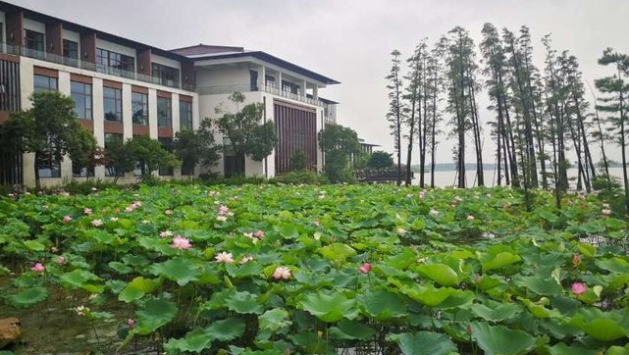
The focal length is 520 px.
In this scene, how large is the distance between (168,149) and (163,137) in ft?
2.94

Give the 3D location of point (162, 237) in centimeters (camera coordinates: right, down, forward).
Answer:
(-152, 60, 504)

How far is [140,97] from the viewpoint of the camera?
3127 centimetres

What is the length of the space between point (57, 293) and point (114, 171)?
2508 centimetres

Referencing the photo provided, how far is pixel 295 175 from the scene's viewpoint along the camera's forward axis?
3394cm

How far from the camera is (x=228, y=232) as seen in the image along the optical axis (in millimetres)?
6095

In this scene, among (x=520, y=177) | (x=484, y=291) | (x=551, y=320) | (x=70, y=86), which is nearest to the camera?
(x=551, y=320)

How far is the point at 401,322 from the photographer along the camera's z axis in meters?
2.75

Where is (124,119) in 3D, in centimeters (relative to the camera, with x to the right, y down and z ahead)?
(-1117, -342, 2966)

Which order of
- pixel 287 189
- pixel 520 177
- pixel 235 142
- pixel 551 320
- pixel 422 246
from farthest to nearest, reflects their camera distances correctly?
pixel 235 142 → pixel 287 189 → pixel 520 177 → pixel 422 246 → pixel 551 320

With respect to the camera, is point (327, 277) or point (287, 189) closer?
point (327, 277)

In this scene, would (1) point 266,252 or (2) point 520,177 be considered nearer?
(1) point 266,252

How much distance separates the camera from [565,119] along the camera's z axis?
22.0 metres

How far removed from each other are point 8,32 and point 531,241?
87.4ft

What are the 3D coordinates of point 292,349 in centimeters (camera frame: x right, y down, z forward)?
(-11, 86, 255)

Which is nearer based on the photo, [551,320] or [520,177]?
[551,320]

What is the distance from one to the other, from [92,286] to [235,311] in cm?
109

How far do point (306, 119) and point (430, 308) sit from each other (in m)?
42.1

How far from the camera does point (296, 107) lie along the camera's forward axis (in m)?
42.6

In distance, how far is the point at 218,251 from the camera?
14.5ft

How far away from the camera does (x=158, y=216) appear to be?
22.8ft

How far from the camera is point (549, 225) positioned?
809 centimetres

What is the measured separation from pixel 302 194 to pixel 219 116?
25.3 meters
